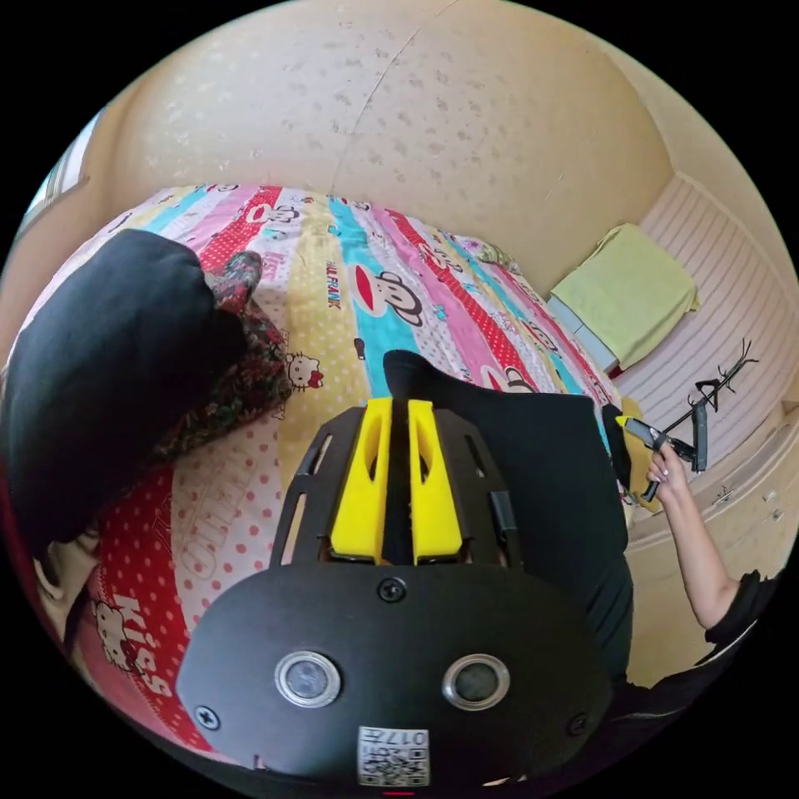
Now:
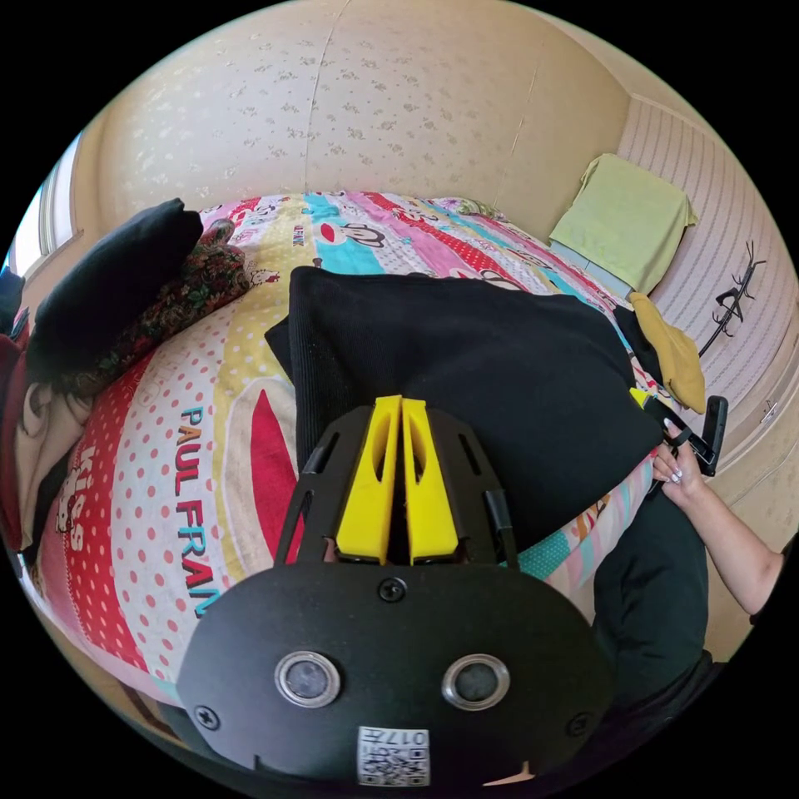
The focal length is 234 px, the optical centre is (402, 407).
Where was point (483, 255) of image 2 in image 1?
[506, 342]
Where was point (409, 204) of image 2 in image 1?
[434, 239]
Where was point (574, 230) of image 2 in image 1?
[576, 291]
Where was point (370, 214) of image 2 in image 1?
[398, 250]
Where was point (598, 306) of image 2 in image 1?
[590, 400]
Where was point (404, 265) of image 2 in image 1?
[443, 362]
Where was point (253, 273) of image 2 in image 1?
[289, 361]
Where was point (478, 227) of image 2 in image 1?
[496, 284]
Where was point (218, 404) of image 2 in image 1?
hidden
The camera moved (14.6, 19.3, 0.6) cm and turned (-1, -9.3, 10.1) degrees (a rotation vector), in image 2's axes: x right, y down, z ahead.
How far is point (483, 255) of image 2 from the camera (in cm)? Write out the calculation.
Same point in image 1: (506, 342)
Lens distortion: too large to triangulate
Estimated depth ≈ 62.9 cm
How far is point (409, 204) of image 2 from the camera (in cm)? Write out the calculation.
Same point in image 1: (434, 239)
Lens distortion: too large to triangulate
Estimated depth ≈ 109.6 cm
